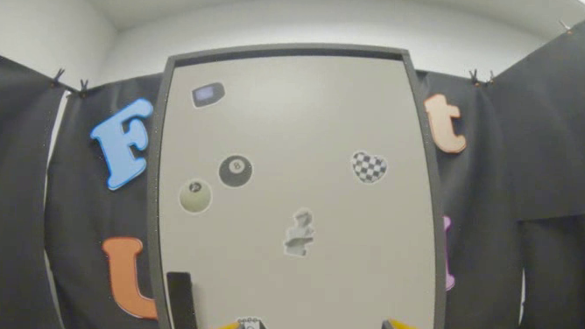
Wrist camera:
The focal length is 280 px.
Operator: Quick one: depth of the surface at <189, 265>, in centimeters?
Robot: 31.3cm
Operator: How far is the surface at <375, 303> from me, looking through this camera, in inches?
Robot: 11.9in
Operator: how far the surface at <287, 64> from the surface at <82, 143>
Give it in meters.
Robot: 0.930m
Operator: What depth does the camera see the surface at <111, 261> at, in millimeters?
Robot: 724mm
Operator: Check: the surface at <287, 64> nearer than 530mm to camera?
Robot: Yes
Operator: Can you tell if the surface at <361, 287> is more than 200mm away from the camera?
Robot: Yes
